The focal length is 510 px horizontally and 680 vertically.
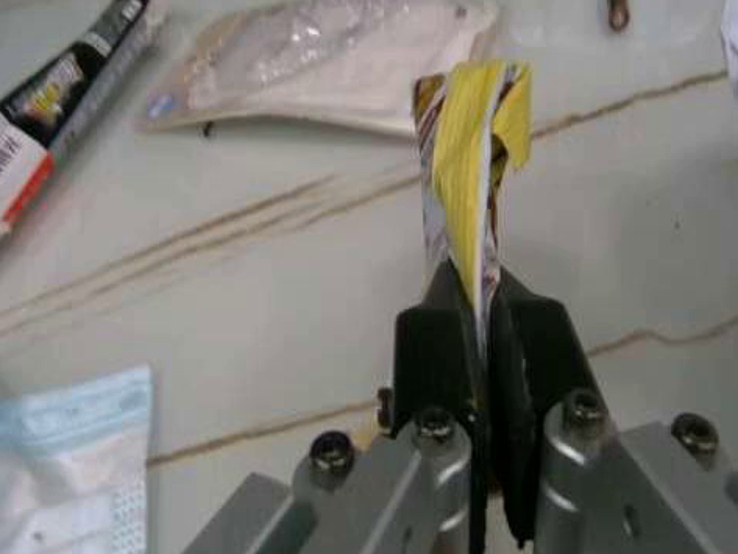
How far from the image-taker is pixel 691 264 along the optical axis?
14.7 cm

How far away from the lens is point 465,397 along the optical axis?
0.307 ft

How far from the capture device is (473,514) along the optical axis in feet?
0.30

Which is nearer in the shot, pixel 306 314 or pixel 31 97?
pixel 306 314

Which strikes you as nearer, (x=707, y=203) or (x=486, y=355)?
(x=486, y=355)

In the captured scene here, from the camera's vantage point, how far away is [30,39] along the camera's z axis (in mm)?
389

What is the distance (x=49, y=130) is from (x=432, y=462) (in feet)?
0.84

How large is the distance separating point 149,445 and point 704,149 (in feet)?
0.67

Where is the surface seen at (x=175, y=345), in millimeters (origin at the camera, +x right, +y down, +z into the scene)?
(-67, 18, 183)

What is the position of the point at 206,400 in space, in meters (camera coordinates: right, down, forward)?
(-0.051, 0.029, 0.166)

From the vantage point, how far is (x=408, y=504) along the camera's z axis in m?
0.07

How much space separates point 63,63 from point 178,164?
0.295 feet

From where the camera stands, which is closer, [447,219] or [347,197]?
[447,219]

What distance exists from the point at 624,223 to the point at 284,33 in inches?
8.32

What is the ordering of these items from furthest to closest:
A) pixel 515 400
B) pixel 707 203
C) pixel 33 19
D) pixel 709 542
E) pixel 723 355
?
pixel 33 19 → pixel 707 203 → pixel 723 355 → pixel 515 400 → pixel 709 542

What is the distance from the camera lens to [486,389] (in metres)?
0.11

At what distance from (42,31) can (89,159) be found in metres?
0.18

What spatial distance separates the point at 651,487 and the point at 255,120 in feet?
0.74

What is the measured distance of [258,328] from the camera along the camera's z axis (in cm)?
17.8

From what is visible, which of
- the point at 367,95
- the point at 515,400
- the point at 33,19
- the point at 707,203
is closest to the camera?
the point at 515,400

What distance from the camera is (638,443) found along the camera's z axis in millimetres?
74

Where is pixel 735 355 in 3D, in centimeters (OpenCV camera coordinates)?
(10.0, 1.6, 12.8)

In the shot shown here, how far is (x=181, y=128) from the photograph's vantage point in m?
0.27
